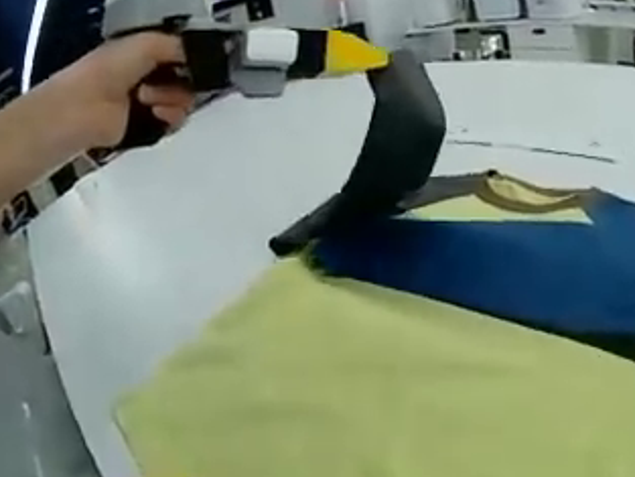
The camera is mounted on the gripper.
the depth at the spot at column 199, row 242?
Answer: 55.4 cm, roughly.
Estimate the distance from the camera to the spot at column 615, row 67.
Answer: Maybe 77.6 cm.
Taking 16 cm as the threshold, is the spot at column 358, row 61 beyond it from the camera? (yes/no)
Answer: yes
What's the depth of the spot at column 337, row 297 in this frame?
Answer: 35.0 cm from the camera.
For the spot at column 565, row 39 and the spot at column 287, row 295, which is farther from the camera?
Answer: My answer is the spot at column 565, row 39.
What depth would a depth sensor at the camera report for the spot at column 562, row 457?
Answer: I'd estimate 16.9 cm.
